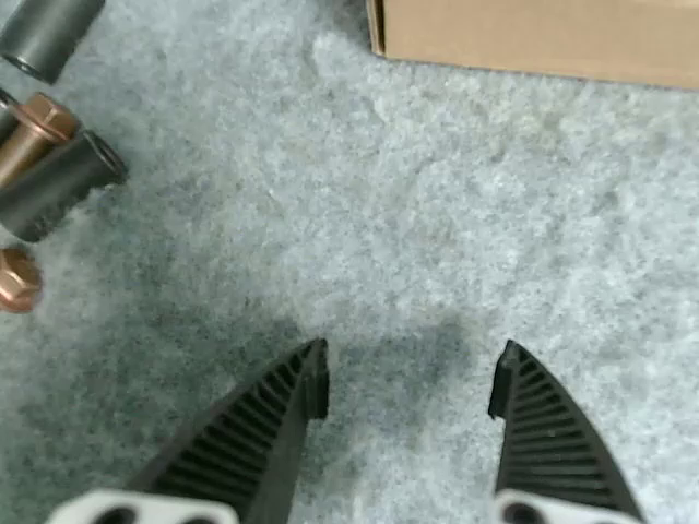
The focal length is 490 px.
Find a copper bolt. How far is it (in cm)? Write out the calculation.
Position in the image: (20, 277)
Edges: (20, 249), (20, 312)
Span in the image = 312 - 249 = 63 px
Actual span ≈ 1.8 cm
Depth = focal length · actual span / span in the image = 490 · 1.8 / 63 = 14.0 cm
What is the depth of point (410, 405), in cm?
13.1
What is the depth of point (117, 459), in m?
0.133
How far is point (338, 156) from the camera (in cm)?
14.5
